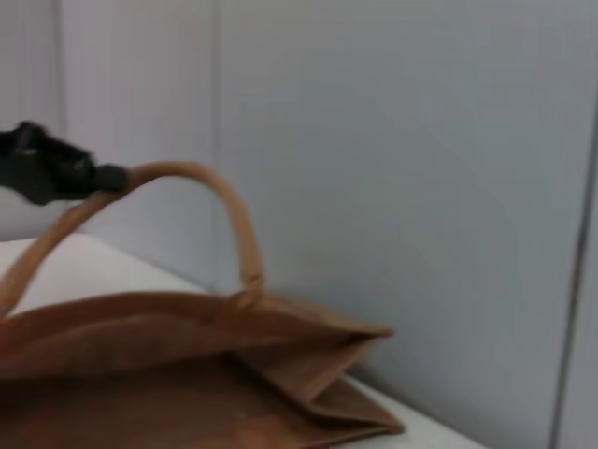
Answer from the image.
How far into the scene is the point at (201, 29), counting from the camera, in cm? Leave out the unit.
61.4
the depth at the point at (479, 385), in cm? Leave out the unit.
43.4
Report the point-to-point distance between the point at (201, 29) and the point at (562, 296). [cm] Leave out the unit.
45.0
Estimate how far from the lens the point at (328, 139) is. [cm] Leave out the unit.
50.6
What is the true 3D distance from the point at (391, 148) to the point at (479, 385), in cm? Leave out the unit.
19.6
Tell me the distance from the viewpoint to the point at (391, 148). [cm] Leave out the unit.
45.7
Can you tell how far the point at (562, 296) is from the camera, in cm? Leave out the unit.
37.9
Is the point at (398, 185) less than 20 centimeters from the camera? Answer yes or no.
no
